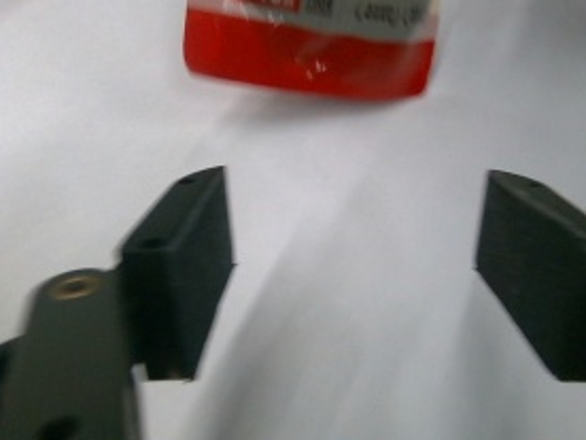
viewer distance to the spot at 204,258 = 9 cm
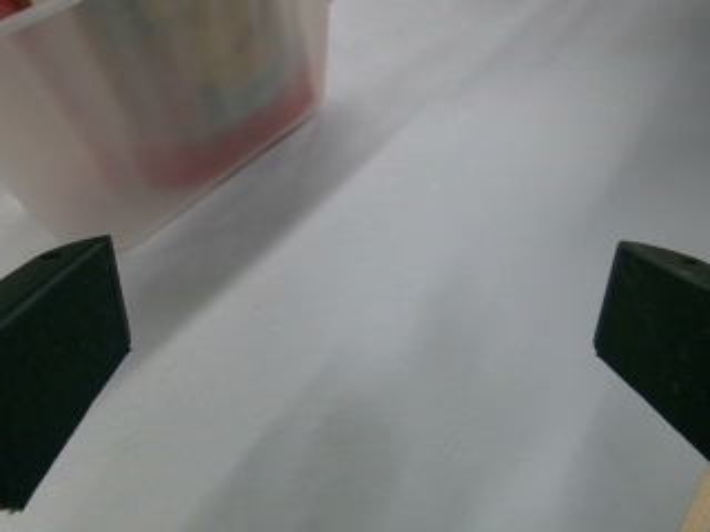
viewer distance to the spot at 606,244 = 18 cm
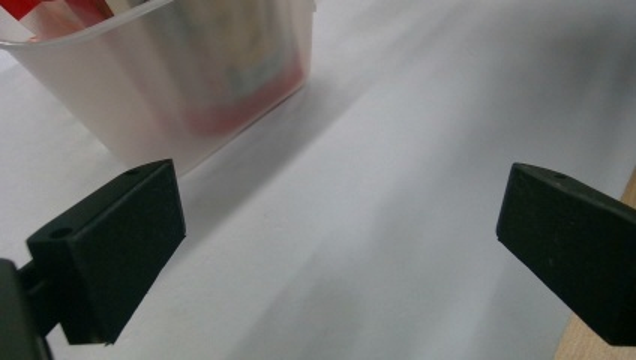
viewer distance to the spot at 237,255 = 16 cm
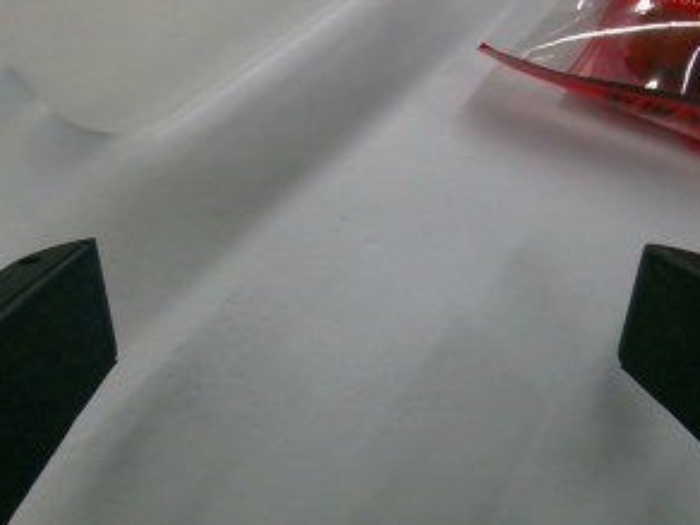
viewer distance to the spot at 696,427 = 8 cm
